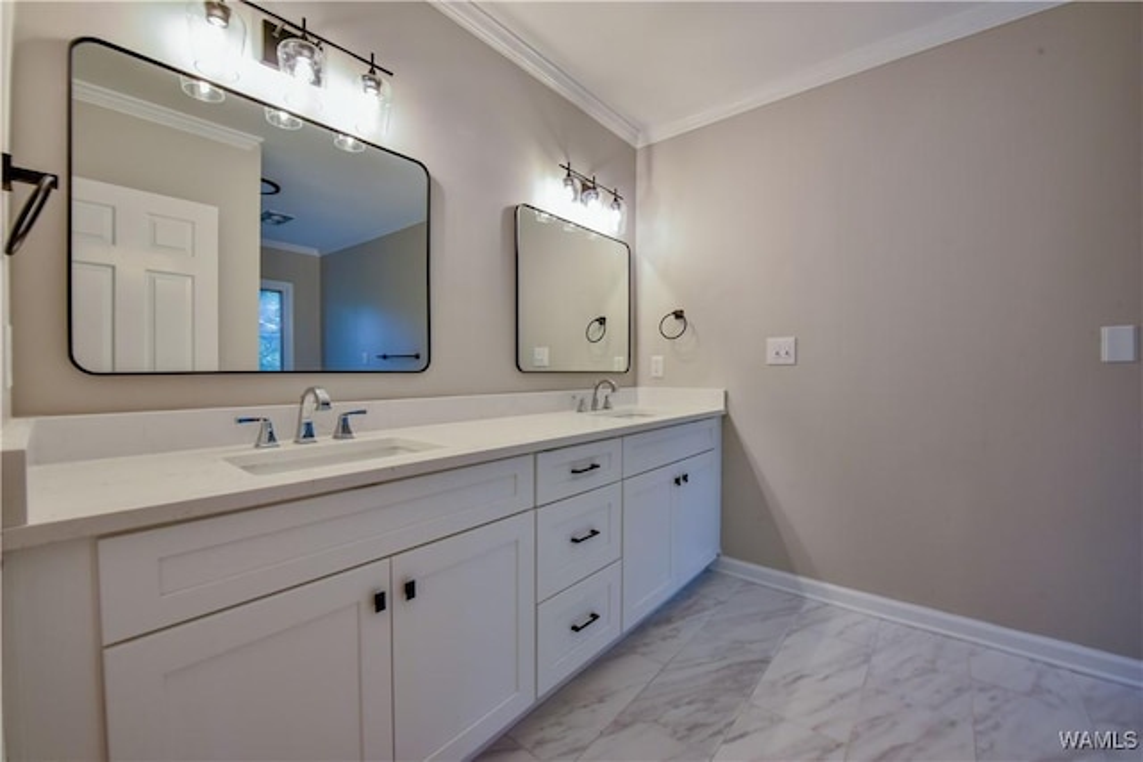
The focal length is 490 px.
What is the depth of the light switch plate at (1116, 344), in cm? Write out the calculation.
Edge pixels: (1100, 344), (1138, 344)
Real size ≈ 12.3 cm
Size in pixels = 1138 − 1100 = 38 px
Distance = focal length × real size / size in pixels = 490 × 12.3 / 38 = 158.6 cm
